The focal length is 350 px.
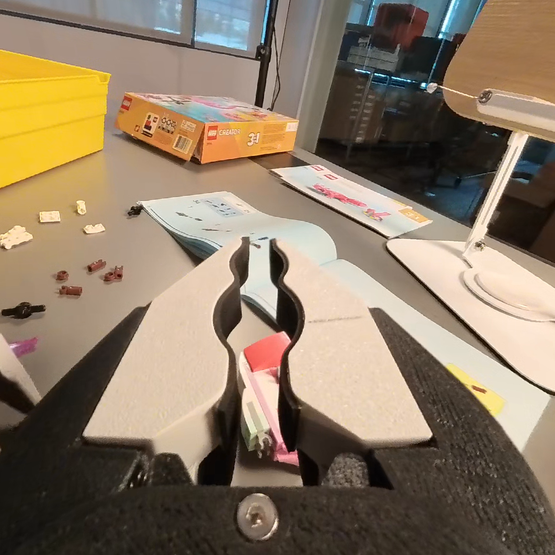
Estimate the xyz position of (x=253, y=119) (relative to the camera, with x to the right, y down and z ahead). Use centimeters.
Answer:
(-4.3, -27.2, 59.9)

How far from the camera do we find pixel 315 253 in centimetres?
34.3

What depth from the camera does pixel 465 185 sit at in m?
3.806

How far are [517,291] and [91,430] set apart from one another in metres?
0.405

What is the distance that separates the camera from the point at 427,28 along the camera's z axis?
453.9 cm

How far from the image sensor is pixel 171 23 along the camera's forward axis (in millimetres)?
2785

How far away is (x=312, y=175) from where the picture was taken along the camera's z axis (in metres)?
0.587

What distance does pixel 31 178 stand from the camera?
38.4 cm

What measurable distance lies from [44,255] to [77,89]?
0.257m

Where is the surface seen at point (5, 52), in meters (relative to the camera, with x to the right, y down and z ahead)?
(-0.376, -0.311, 0.462)

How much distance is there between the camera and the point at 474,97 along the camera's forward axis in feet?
1.154

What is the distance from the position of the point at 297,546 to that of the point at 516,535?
3.3 centimetres

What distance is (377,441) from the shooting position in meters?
0.065

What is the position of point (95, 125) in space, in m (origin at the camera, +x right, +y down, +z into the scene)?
(-0.253, -0.213, 0.473)

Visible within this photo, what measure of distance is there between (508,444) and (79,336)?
0.223 m

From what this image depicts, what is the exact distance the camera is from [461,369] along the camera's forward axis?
262mm
